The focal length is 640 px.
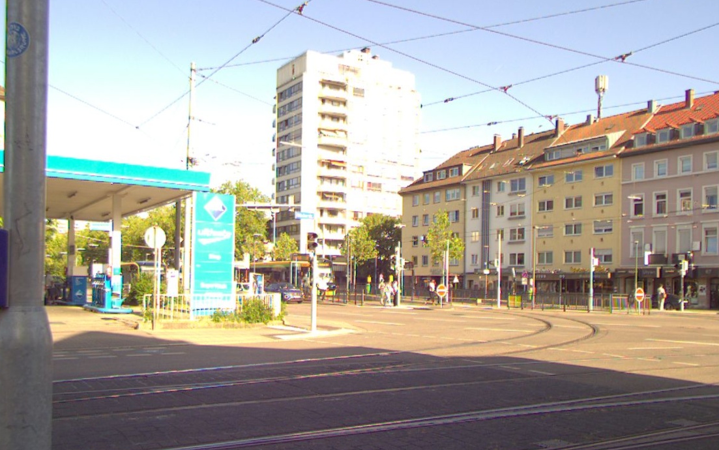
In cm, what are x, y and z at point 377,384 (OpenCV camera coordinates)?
(23, 200, 831)

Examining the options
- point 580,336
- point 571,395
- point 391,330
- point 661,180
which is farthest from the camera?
point 661,180

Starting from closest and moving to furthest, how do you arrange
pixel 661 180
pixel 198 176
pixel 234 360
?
pixel 234 360 < pixel 198 176 < pixel 661 180

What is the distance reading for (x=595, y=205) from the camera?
6834cm

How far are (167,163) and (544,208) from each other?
5722 cm

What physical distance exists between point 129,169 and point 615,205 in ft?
182

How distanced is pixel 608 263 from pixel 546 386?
205 feet

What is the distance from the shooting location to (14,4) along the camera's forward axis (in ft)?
5.03

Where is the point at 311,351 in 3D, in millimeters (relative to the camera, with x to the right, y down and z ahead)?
(-918, 2295, 11927)

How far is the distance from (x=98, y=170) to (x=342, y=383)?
16400mm

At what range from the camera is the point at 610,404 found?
24.3 feet

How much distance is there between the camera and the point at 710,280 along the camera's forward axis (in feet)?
196

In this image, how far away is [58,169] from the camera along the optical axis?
20.9 meters

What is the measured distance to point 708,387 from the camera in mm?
9103

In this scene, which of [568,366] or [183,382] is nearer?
[183,382]

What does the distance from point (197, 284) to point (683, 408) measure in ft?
48.1

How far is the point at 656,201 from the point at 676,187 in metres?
2.33

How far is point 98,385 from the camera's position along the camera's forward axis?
777cm

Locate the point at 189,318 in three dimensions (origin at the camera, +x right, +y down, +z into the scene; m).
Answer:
(-4.89, 2.58, 17.91)

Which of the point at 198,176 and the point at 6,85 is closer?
the point at 6,85

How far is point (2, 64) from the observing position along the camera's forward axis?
1.55m

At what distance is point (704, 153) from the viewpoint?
198ft

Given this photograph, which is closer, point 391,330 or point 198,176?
point 391,330
